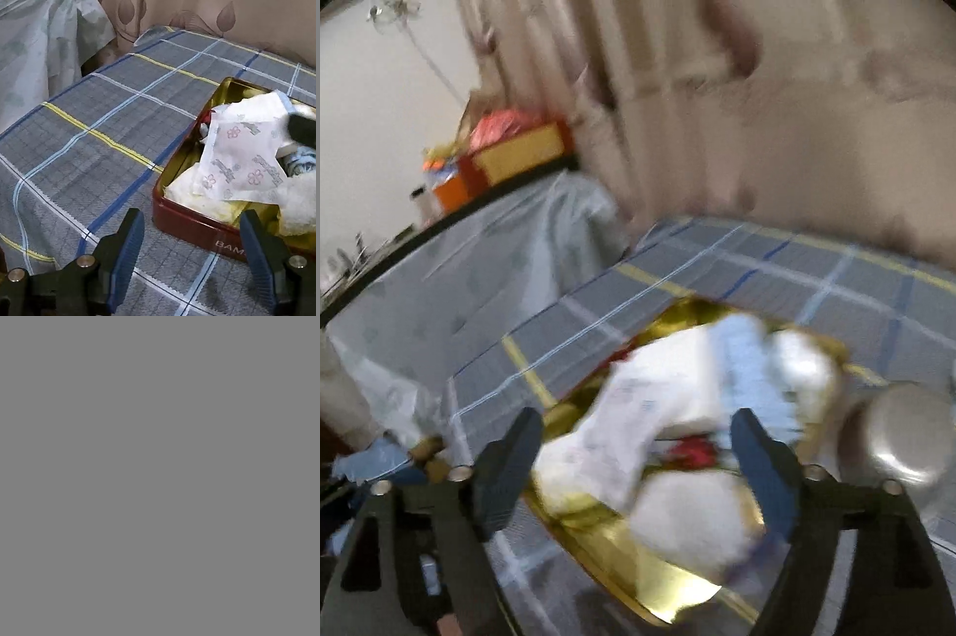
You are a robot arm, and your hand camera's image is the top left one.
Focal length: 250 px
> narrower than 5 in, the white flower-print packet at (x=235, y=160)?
Yes
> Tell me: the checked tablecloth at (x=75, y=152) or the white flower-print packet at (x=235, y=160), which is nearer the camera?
It looks like the white flower-print packet is nearer.
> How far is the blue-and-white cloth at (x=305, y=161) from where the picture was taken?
The blue-and-white cloth at (x=305, y=161) sits about 25 cm away.
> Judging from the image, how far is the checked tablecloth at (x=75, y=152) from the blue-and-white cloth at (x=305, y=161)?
The distance is about 26 cm.
